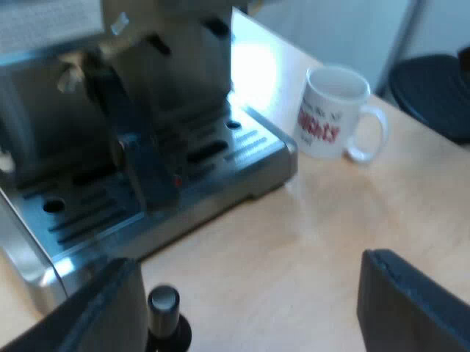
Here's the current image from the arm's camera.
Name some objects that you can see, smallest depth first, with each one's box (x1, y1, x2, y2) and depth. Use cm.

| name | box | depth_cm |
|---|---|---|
| silver espresso machine | [0, 0, 297, 313] | 27.1 |
| black coffee tamper | [146, 285, 192, 352] | 35.9 |
| white mug | [294, 66, 388, 164] | 52.5 |
| black chair | [389, 48, 470, 144] | 103.9 |

